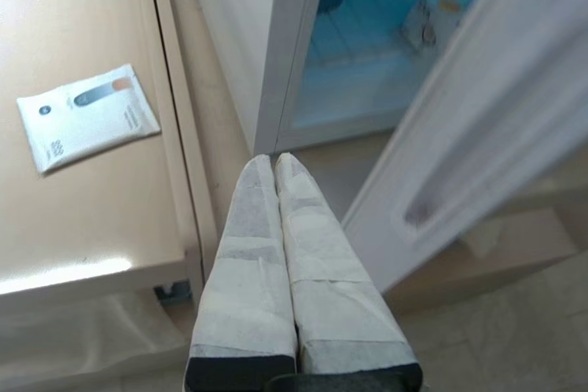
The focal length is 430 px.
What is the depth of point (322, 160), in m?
0.441
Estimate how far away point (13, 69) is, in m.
0.489
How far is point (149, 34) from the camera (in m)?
0.498
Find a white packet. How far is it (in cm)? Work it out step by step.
Location: (92, 115)
Endpoints: (27, 136), (144, 95)
Span in pixels = √((144 − 27)² + (136 − 95)²) = 124 px
Real span ≈ 12.7 cm
Distance = focal length × real span ÷ span in pixels = 430 × 12.7 ÷ 124 = 44.0 cm
